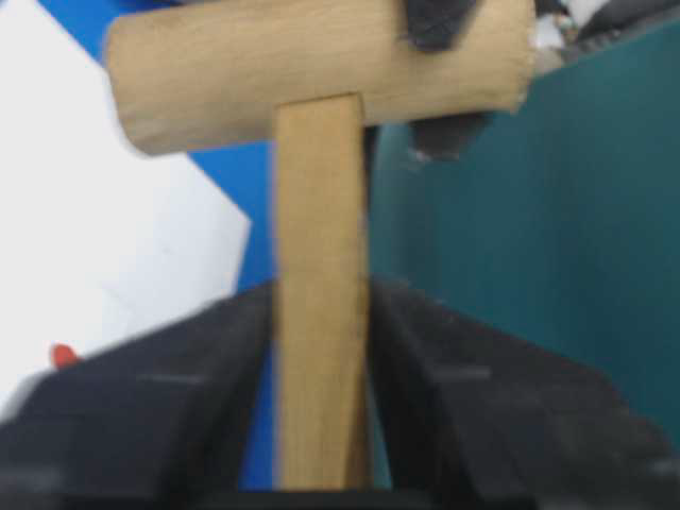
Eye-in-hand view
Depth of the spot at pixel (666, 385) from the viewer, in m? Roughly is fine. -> 0.42 m
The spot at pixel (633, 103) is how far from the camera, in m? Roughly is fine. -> 0.55 m
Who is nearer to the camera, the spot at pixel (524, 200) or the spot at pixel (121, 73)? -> The spot at pixel (121, 73)
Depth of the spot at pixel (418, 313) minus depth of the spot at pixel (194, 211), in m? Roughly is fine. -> -0.38 m
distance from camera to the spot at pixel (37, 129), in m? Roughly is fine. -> 0.39 m
